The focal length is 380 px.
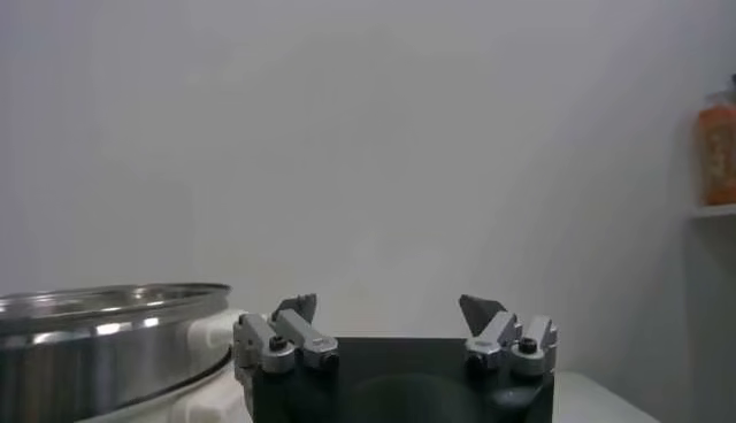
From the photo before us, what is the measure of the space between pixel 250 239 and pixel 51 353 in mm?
465

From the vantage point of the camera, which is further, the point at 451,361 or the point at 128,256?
the point at 128,256

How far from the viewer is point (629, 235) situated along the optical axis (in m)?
0.714

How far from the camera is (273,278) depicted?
0.708m

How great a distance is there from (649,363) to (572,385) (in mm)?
192

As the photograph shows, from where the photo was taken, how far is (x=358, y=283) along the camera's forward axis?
0.706 metres

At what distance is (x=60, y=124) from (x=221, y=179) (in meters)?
0.364

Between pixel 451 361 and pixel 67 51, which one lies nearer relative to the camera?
pixel 451 361

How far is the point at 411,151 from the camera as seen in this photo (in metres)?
0.724

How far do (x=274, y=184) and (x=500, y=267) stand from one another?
458 millimetres

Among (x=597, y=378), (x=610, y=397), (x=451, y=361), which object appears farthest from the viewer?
(x=597, y=378)

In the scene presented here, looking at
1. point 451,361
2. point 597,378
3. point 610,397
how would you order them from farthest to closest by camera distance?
point 597,378 > point 610,397 > point 451,361

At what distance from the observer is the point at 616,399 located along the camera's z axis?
0.567 metres

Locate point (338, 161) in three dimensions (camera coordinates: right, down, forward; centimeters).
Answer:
(-6.4, -9.9, 72.2)

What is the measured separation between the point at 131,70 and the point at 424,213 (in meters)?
0.652

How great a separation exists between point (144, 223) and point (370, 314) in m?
0.472

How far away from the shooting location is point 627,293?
708 millimetres

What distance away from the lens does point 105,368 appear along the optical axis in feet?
0.872

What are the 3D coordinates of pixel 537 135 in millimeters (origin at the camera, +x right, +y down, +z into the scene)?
(319, -151, 723)

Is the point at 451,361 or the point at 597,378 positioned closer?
the point at 451,361

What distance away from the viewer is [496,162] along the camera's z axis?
72.2 centimetres

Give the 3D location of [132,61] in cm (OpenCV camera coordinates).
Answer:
(-48.4, -30.6, 75.3)

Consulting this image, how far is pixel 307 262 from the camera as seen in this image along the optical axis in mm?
708
